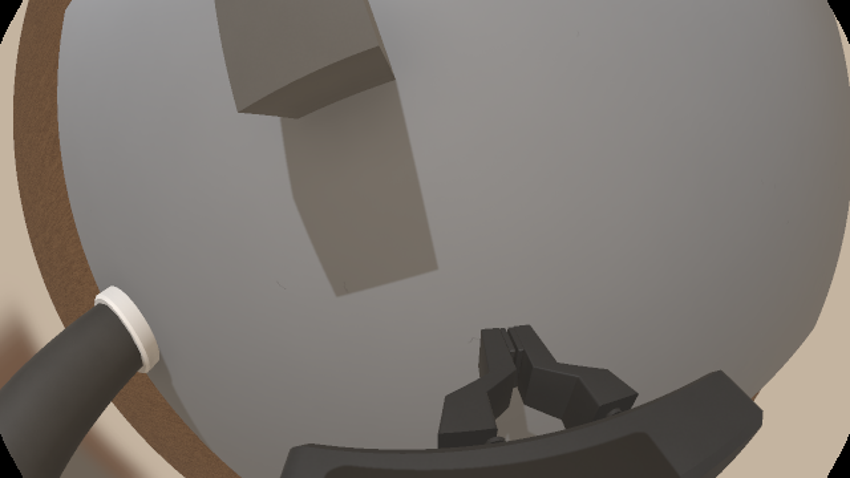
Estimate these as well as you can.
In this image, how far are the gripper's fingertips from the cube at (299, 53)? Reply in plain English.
Distance from the claw tips to the cube at (299, 53) is estimated at 13 cm.
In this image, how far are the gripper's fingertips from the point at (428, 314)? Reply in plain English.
Distance from the claw tips to the point at (428, 314) is estimated at 5 cm.
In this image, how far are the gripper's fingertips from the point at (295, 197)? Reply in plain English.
Distance from the claw tips to the point at (295, 197) is estimated at 12 cm.
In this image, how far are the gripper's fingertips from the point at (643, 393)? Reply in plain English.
Distance from the claw tips to the point at (643, 393) is estimated at 21 cm.
